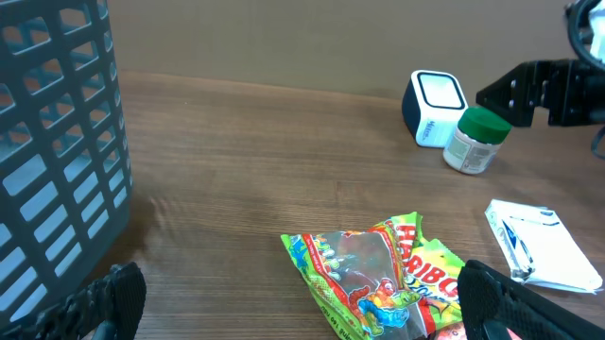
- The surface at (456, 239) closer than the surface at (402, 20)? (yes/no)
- yes
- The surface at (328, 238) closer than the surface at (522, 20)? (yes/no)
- yes
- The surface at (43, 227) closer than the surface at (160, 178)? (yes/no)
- yes
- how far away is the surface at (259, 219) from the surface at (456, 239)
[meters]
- That's roughly 0.234 meters.
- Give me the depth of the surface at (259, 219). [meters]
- Its depth is about 0.352 meters.
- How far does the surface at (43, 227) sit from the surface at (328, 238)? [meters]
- About 0.227 meters apart.
